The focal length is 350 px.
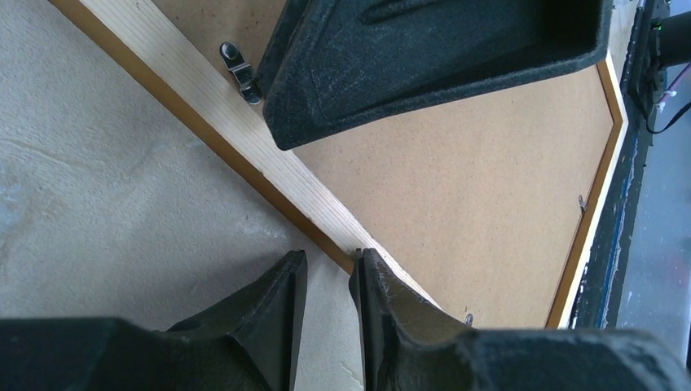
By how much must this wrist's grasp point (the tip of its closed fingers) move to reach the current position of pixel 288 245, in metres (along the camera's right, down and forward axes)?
(-0.019, -0.005, 0.000)

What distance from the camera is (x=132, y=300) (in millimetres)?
114

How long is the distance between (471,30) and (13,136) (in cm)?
12.4

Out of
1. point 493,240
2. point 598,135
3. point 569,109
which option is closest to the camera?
point 493,240

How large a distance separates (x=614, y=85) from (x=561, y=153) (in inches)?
5.24

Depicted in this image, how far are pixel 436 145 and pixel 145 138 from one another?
14.2 centimetres

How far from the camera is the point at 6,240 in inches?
3.74

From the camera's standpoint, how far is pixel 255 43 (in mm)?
130

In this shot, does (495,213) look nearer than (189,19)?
No

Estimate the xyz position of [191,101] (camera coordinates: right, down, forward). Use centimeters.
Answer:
(-5.0, -3.0, 10.9)

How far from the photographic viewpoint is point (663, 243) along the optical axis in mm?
538

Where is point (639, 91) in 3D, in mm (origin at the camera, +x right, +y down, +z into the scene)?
(356, -133, 428)

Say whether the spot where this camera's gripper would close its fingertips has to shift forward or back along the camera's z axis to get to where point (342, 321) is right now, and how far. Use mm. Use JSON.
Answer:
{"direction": "forward", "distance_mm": 20}

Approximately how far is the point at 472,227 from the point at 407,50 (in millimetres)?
161

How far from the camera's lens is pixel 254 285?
4.00 inches

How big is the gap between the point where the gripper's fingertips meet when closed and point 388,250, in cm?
3.7

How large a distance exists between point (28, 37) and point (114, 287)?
76mm

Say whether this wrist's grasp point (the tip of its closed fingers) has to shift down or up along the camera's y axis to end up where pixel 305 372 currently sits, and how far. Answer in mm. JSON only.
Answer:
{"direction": "down", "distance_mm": 53}

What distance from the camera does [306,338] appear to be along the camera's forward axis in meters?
0.16

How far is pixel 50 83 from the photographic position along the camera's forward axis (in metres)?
0.10

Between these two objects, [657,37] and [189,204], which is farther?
[657,37]

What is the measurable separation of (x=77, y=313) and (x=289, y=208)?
0.243 feet

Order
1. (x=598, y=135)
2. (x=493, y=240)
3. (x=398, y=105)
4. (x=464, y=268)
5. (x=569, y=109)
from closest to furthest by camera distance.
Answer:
(x=398, y=105)
(x=464, y=268)
(x=493, y=240)
(x=569, y=109)
(x=598, y=135)

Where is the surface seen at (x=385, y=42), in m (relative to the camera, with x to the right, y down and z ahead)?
(0.008, -0.035, 0.079)

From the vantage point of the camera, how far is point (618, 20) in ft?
1.29

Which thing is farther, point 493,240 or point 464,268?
point 493,240

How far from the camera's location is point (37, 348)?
0.03m
